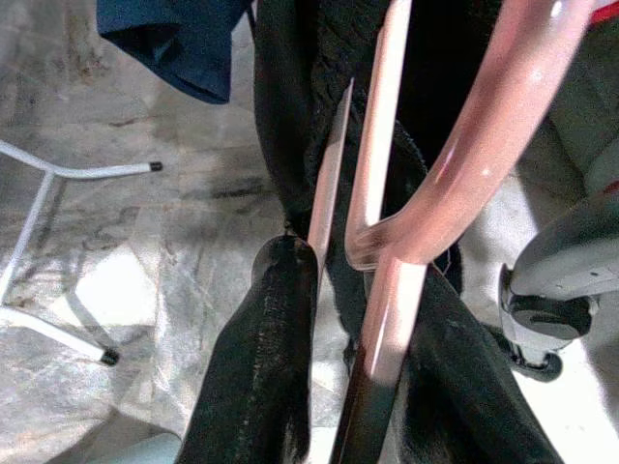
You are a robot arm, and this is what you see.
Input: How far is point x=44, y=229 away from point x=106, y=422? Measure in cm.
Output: ~52.7 cm.
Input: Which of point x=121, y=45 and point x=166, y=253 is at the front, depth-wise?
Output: Point x=121, y=45.
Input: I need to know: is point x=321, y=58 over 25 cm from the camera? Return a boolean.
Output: False
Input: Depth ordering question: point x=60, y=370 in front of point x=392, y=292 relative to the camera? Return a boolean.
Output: False
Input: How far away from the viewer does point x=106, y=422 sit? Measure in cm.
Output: ~78.6 cm.
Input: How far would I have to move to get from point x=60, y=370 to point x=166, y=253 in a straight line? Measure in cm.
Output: ~33.1 cm.
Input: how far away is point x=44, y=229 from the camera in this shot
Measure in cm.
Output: ~100.3 cm.
